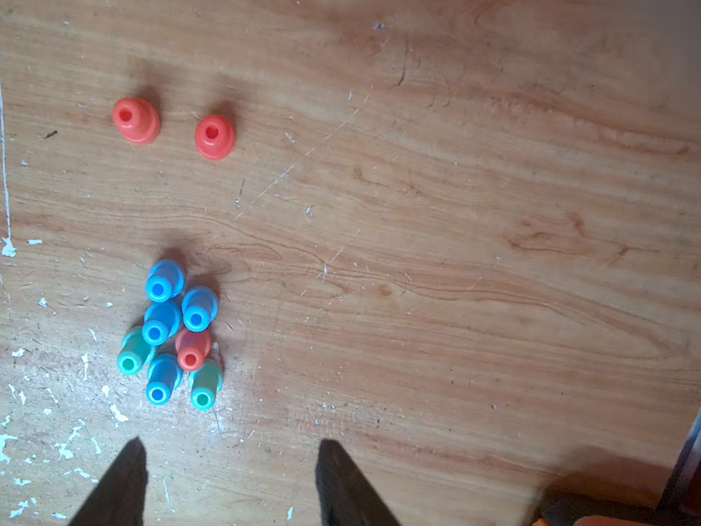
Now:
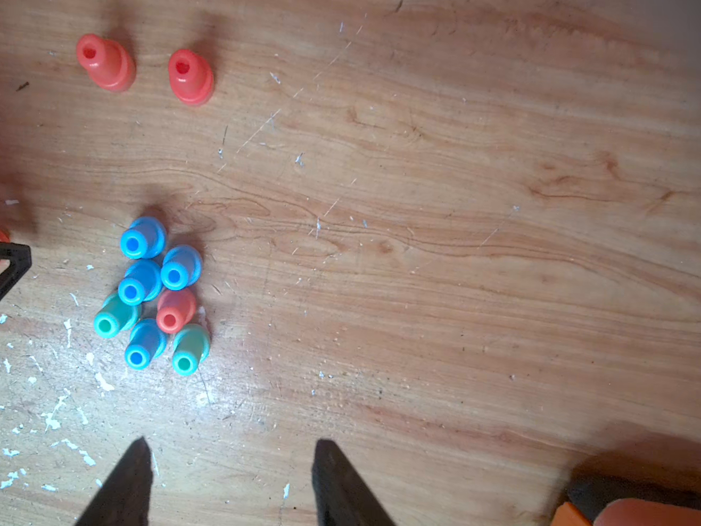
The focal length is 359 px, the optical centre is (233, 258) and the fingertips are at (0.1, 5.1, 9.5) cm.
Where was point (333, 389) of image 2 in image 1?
[335, 419]
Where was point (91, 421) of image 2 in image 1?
[104, 450]
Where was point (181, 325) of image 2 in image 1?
[200, 363]
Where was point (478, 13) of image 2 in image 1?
[468, 90]
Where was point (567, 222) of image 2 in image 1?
[541, 271]
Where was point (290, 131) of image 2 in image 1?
[302, 185]
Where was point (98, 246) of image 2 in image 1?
[118, 285]
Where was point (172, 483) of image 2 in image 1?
[181, 509]
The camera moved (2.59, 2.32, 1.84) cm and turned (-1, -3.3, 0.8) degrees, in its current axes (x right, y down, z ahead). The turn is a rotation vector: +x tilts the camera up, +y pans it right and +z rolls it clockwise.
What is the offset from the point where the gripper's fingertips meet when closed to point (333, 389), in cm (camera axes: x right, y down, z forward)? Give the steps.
In image 1: (335, 419)
Lens distortion: small
With the camera's turn undone = (335, 419) rotated by (1, 3.3, -0.8) degrees = (359, 413)
Shift in x = 359 - 333 = 26 px
Pixels from centre = 359 - 233 = 126 px
Depth = (focal length * move right - pixels from centre * move ahead) / shift = (359 * 2.59 - 126 * 1.84) / 26 = (929.81 - 231.84) / 26 = 697.97 / 26 = 26.8 cm
Right of the camera ≈ 7.5 cm
Down from the camera ≈ 9.1 cm
From the fingertips = (right, down, depth) - fingertips = (7.5, 9.1, 26.8) - (0.1, 5.1, 9.5) = (7.4, 4.0, 17.3) cm
Would the fingertips close on that exact spot? no
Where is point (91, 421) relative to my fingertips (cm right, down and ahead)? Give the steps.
In image 1: (104, 450)
Lens distortion: small
With the camera's turn undone = (104, 450) rotated by (1, 3.3, -0.8) degrees = (130, 440)
Shift in x = 130 - 91 = 39 px
Pixels from centre = 130 - 233 = -103 px
Depth = (focal length * move right - pixels from centre * move ahead) / shift = (359 * 2.59 - (-103) * 1.84) / 39 = (929.81 - (-189.52)) / 39 = 1119.33 / 39 = 28.7 cm
Right of the camera ≈ -11.4 cm
Down from the camera ≈ 12.1 cm
From the fingertips = (right, down, depth) - fingertips = (-11.4, 12.1, 28.7) - (0.1, 5.1, 9.5) = (-11.5, 7.0, 19.2) cm
Would the fingertips close on that exact spot? no
